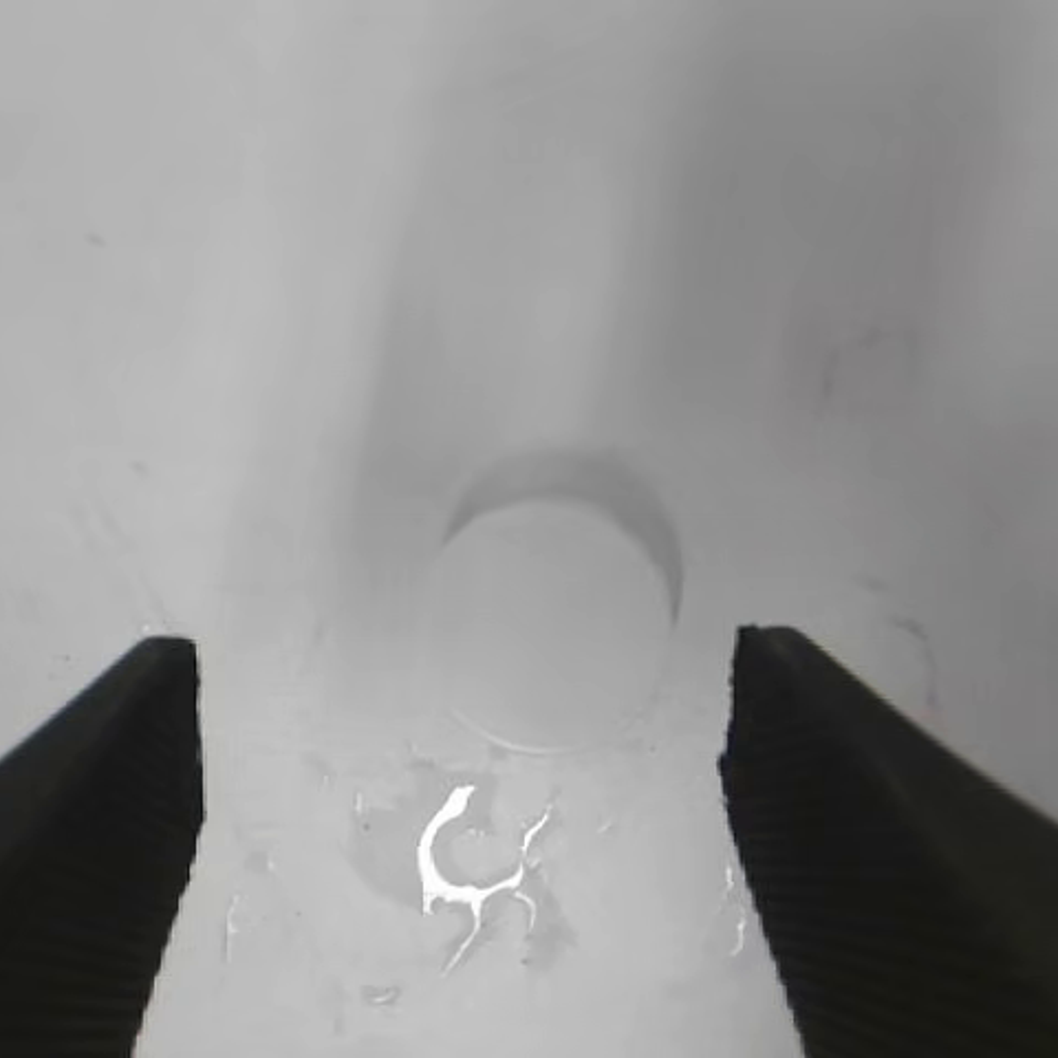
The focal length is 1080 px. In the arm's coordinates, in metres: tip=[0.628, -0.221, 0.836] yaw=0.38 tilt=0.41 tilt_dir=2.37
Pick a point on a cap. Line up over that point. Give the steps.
Cap: pixel (554, 624)
Spot straight below the gripper: (516, 632)
Gap right in the image: about 0.006 m
Gap up in the image: about 0.002 m
Image right, in the arm's axes = (cos(yaw), sin(yaw)) = (cos(0.38), sin(0.38)) = (0.929, 0.371)
Image up, in the arm's axes = (-sin(yaw), cos(yaw)) = (-0.371, 0.929)
Move = gap right * image right + gap up * image up = 0.006 * (0.929, 0.371) + 0.002 * (-0.371, 0.929) = (0.005, 0.004) m
New position = tip + move = (0.628, -0.221) + (0.005, 0.004) = (0.633, -0.217) m
Distance to move = sqrt(0.005^2 + 0.004^2) = 0.006 m
Lined up to begin with (within 0.02 m)? 0.006 < 0.02, so yes
